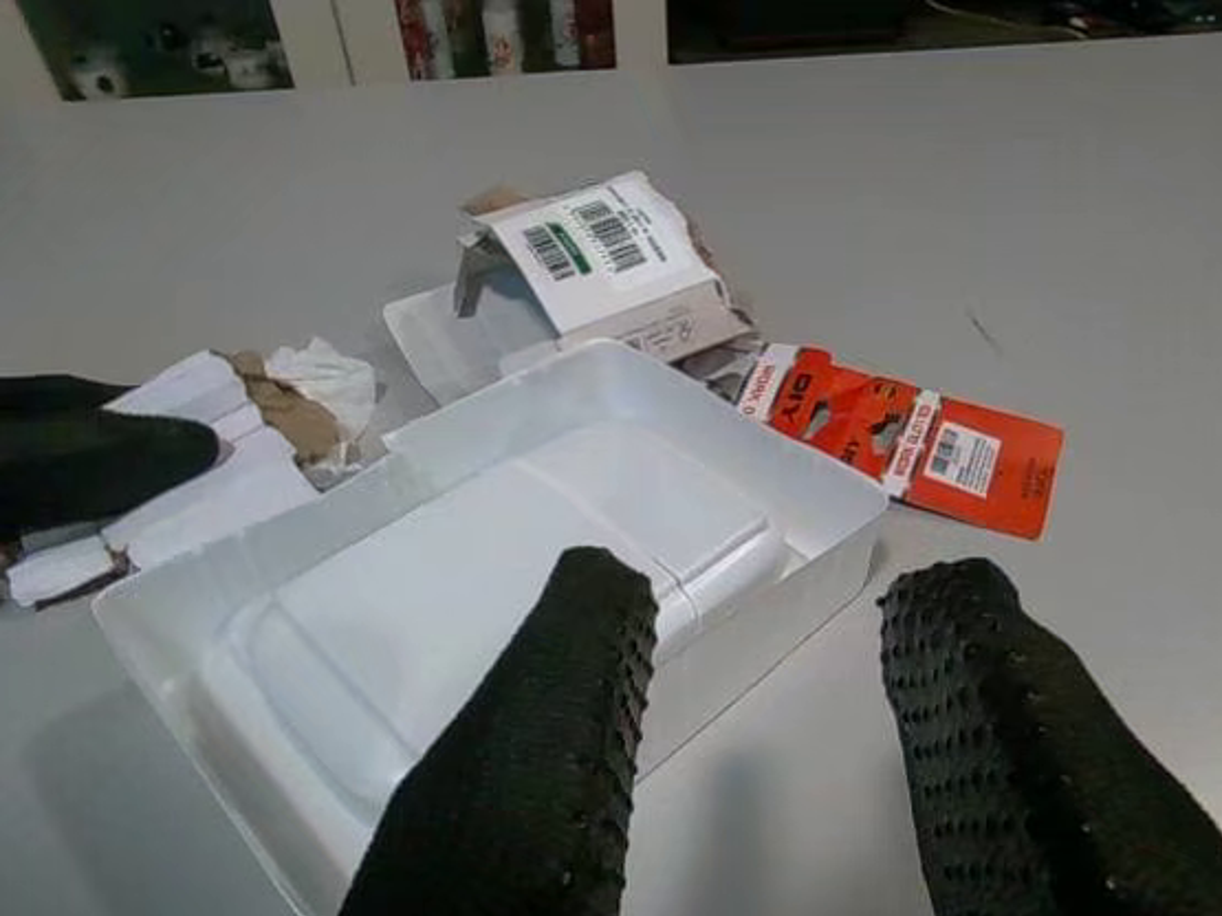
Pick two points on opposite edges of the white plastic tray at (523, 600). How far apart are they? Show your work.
Actual size: about 14.5 cm
Endpoints: (205, 774), (806, 447)
Size in the image = sqrt((806 - 205)^2 + (774 - 447)^2) = 684 px
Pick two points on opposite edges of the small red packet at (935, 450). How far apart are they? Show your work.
Actual size: about 10.0 cm
Endpoints: (745, 388), (1050, 488)
Size in the image = sqrt((1050 - 745)^2 + (488 - 388)^2) = 321 px
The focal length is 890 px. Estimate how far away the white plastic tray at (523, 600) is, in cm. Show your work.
Depth = focal length * actual size / size in the image = 890 * 14.5 / 684 = 18.9 cm
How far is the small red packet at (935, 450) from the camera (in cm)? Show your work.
Depth = focal length * actual size / size in the image = 890 * 10.0 / 321 = 27.7 cm
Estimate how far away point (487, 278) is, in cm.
32.9
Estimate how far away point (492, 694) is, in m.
0.072
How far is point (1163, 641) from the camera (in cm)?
21.6
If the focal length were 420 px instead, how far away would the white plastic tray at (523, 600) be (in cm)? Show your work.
Depth = focal length * actual size / size in the image = 420 * 14.5 / 684 = 8.9 cm
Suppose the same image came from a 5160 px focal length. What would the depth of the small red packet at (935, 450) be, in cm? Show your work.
Depth = focal length * actual size / size in the image = 5160 * 10.0 / 321 = 160.7 cm
